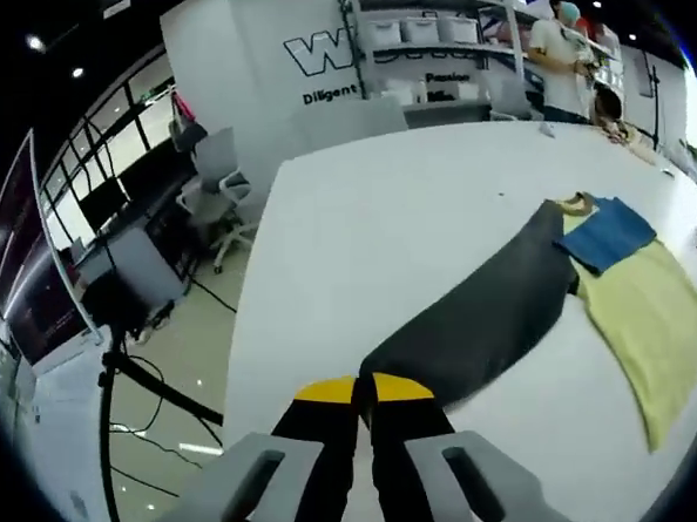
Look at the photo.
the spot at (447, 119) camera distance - 2.1 metres
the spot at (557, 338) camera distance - 0.2 metres
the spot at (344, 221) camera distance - 0.4 metres
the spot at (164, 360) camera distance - 1.3 metres
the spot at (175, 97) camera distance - 1.4 metres
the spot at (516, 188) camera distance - 0.4 metres
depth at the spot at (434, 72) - 2.0 metres
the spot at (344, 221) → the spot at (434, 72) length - 2.6 metres
